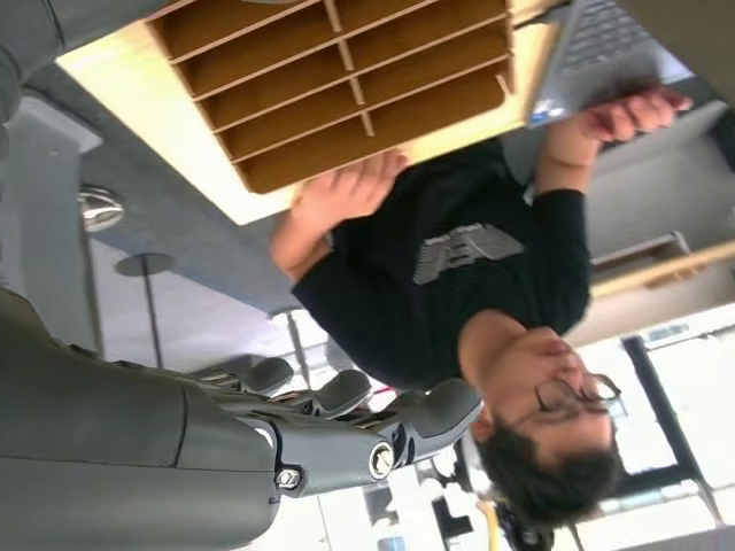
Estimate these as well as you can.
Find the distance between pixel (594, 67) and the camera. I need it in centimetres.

Close to 56.5 cm.

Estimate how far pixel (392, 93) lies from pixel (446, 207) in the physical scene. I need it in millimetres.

Somewhere around 619 mm.

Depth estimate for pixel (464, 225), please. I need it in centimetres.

Around 91.5 cm.

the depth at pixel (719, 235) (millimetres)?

2400 mm from the camera.

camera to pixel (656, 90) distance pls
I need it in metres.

Depth: 0.635 m.

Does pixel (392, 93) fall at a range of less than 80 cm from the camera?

yes

